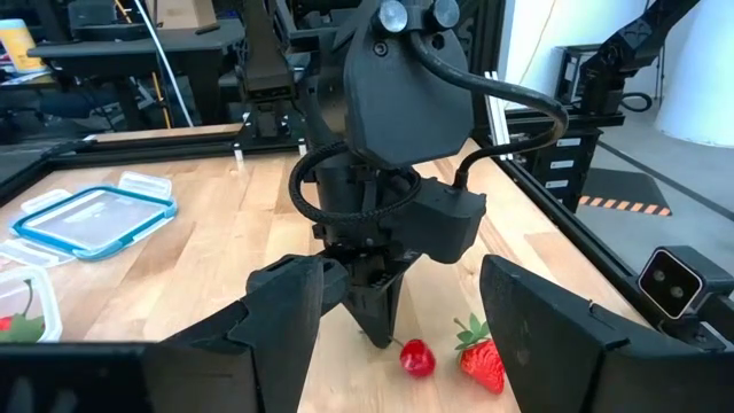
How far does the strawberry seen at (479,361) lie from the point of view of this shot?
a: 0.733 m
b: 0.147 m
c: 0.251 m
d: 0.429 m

c: 0.251 m

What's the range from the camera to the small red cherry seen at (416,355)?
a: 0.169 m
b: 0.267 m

b: 0.267 m

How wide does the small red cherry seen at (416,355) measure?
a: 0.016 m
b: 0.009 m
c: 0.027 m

c: 0.027 m

